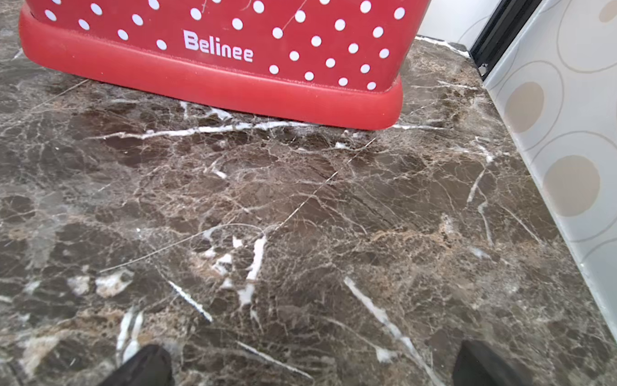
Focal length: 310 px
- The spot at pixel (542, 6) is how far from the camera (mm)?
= 353
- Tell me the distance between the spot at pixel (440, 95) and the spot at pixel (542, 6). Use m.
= 0.188
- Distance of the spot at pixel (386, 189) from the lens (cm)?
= 22.7
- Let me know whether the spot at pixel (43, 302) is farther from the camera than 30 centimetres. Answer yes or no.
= no
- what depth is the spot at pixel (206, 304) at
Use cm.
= 16.1
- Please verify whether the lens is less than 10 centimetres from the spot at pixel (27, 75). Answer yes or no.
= no
